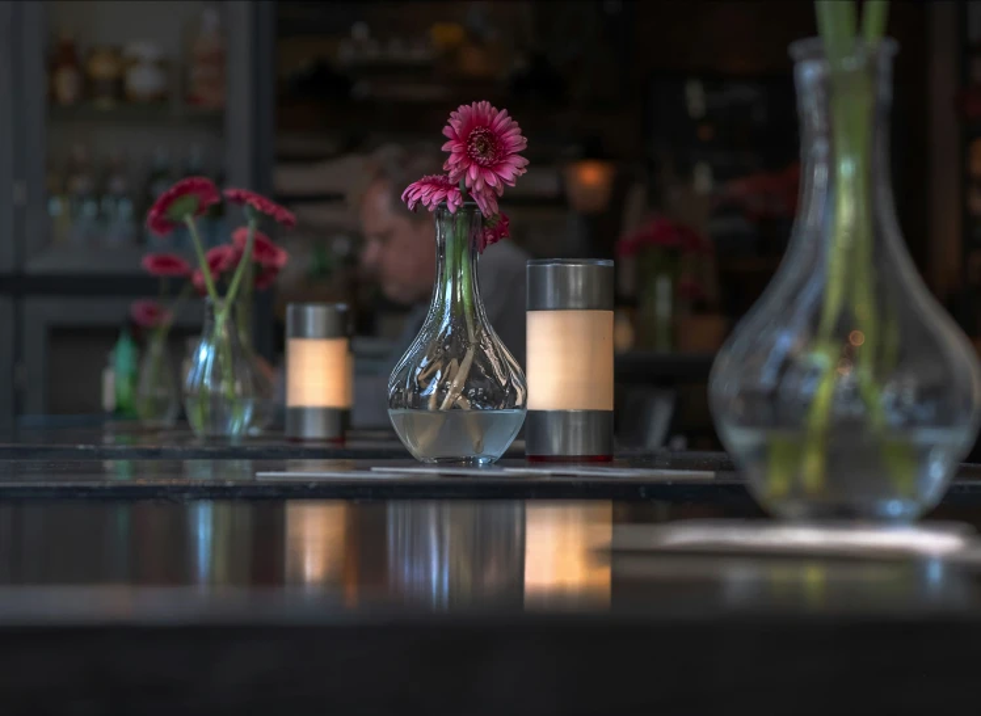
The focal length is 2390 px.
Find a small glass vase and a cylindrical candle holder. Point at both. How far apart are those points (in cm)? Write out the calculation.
Small glass vase: at (457, 363), depth ≈ 176.6 cm
Cylindrical candle holder: at (569, 358), depth ≈ 181.0 cm
Gap in the image plane ≈ 8.5 cm
Depth gap = 181.0 - 176.6 = 4.4 cm
Total distance = sqrt(gap in the image plane^2 + depth gap^2) = sqrt(8.5^2 + 4.4^2) = 9.6 cm
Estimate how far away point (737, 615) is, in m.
1.25
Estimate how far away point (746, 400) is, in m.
1.39
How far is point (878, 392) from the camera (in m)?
1.38
